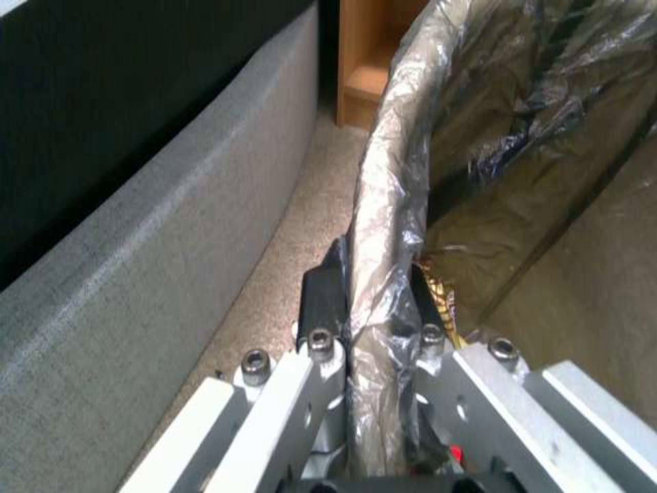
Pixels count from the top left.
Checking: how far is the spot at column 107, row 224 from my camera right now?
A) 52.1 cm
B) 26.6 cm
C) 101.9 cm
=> B) 26.6 cm
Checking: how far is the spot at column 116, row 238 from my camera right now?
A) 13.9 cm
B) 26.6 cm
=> B) 26.6 cm
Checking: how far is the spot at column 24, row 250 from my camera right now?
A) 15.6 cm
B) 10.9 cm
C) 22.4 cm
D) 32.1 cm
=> C) 22.4 cm
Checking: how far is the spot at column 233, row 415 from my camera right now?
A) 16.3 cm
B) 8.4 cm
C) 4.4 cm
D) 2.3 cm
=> B) 8.4 cm
